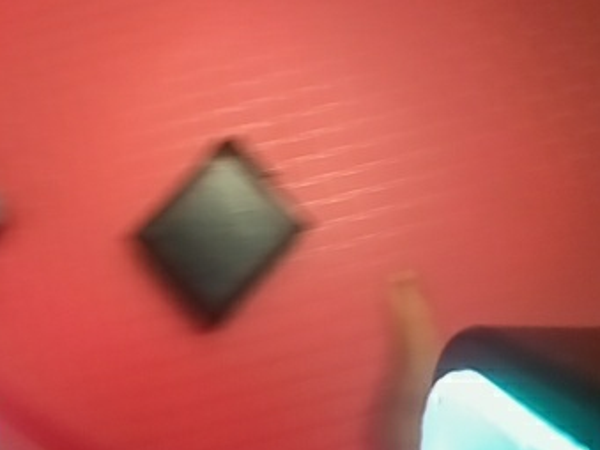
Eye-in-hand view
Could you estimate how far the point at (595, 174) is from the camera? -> 244 millimeters
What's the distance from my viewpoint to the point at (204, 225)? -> 202 millimeters
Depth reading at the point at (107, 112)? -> 212 millimeters
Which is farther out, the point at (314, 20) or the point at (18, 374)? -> the point at (314, 20)
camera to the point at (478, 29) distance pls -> 240 millimeters
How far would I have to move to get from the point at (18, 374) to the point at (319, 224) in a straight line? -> 123 millimeters
